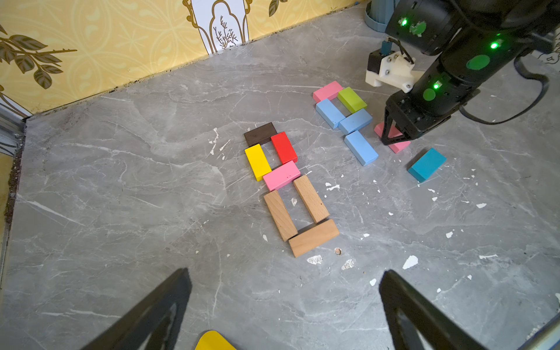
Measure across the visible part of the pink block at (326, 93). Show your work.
Real size ≈ 6.5 cm
Edges: (315, 100), (341, 86)
Size in the image = √((341 − 315)² + (100 − 86)²) = 30 px
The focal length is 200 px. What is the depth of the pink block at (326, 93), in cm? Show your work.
Distance = focal length × real size / size in the image = 200 × 6.5 / 30 = 43.3 cm
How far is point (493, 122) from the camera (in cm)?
37.9
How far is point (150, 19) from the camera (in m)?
0.426
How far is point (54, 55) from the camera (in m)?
0.400
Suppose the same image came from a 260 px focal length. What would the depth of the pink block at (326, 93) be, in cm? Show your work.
Distance = focal length × real size / size in the image = 260 × 6.5 / 30 = 56.3 cm
